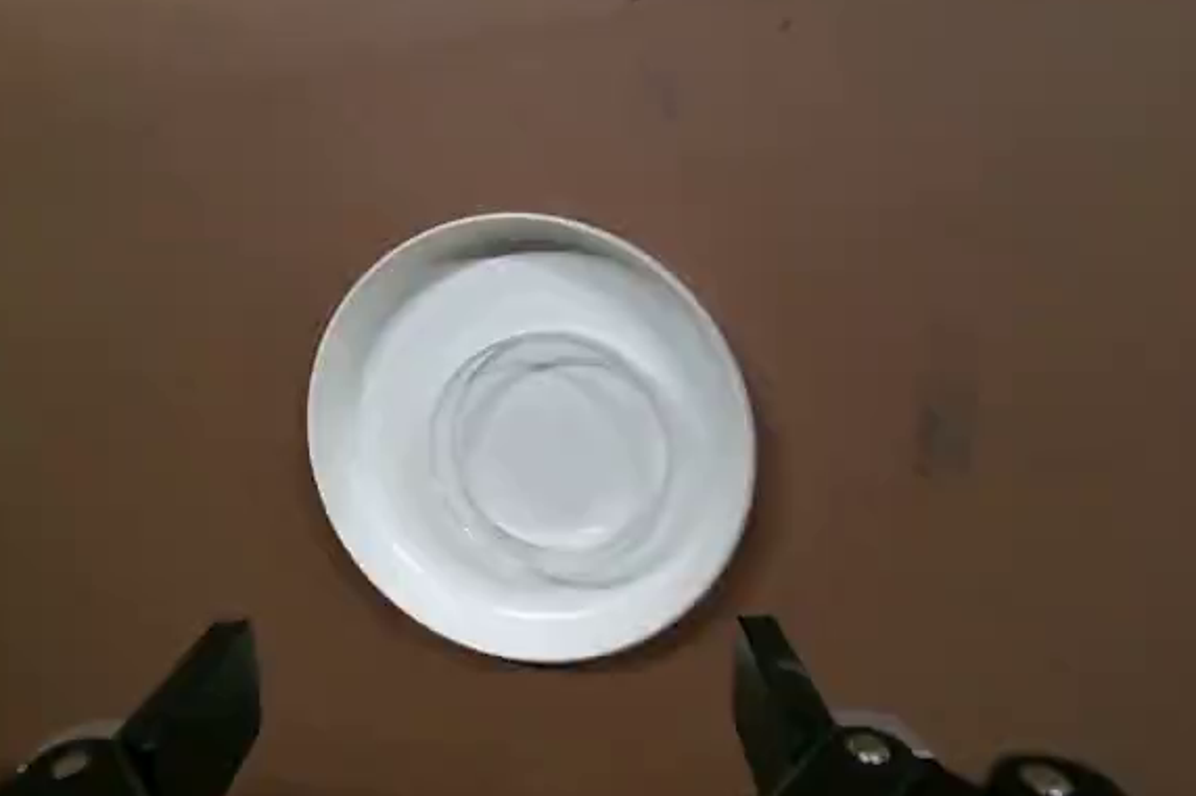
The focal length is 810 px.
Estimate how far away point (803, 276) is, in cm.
30.3
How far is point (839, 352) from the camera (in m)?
0.304
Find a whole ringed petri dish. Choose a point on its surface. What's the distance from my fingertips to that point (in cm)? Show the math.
Where the fingertips would meet: at (502, 625), depth ≈ 15.6 cm
Whole ringed petri dish: at (532, 435), depth ≈ 33.8 cm
Forward = object depth − fingertip depth = 33.8 − 15.6 = 18.2 cm
Right of the fingertips ≈ 0.3 cm
Down from the fingertips ≈ -1.6 cm
Total distance = √(forward² + right² + down²) = √(18.2² + 0.3² + (-1.6)²) = 18.3 cm
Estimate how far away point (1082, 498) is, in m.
0.291
